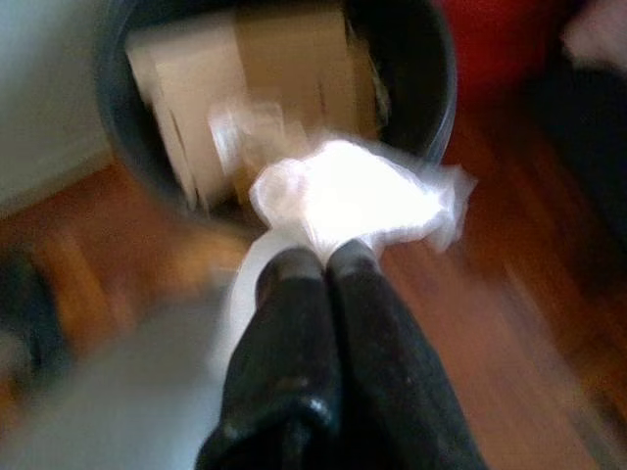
Do you have the wooden floor in sight? Answer: yes
Can you see the flattened brown cardboard box? Answer: yes
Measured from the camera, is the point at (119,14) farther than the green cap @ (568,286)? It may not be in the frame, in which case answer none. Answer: none
What depth does the camera see the crumpled white plastic wrapper @ (349,201) at? It may not be in the frame, in which case answer none. Answer: roughly 4.1 inches
